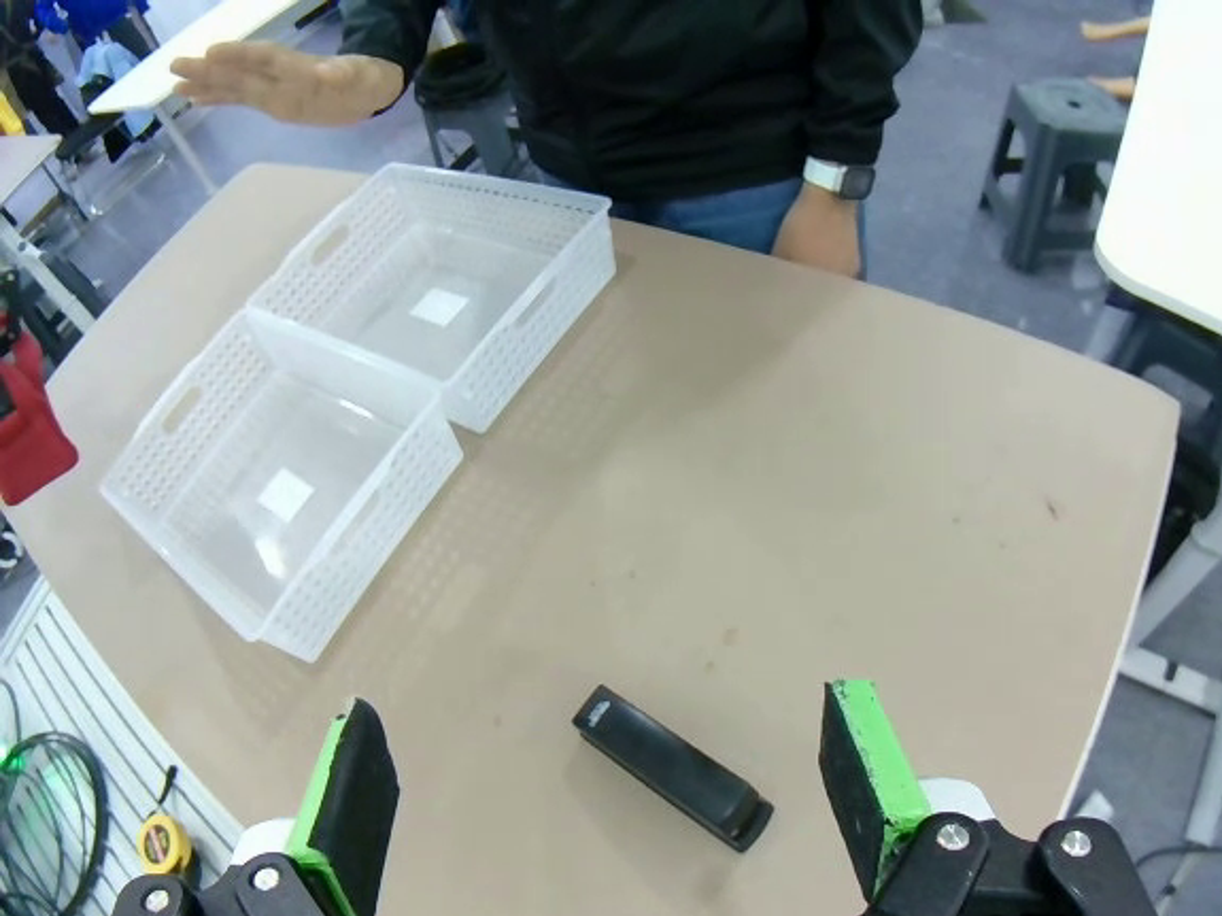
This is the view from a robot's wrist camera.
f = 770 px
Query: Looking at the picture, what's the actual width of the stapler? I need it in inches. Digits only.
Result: 1.2
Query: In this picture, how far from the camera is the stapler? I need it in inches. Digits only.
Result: 15.3
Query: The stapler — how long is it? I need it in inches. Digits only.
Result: 4.7
